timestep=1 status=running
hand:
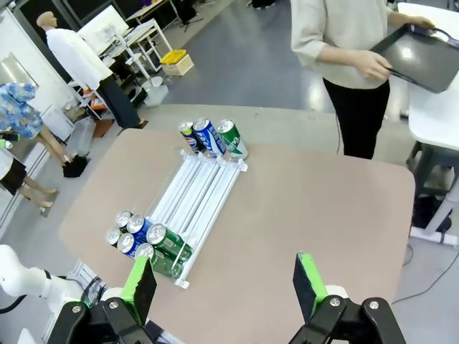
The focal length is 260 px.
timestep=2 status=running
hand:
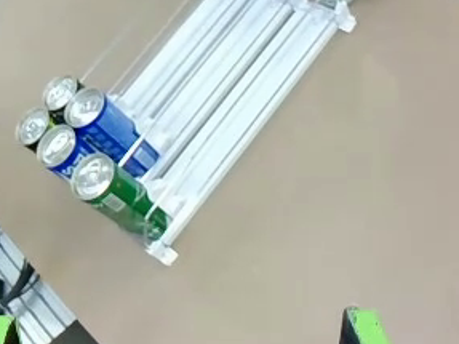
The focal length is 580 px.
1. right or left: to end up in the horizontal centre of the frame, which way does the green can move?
right
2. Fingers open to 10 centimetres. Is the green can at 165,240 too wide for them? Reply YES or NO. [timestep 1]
NO
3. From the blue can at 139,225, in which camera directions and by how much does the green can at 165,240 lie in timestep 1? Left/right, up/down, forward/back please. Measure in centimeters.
7.3 centimetres right, 2.5 centimetres down, 3.8 centimetres back
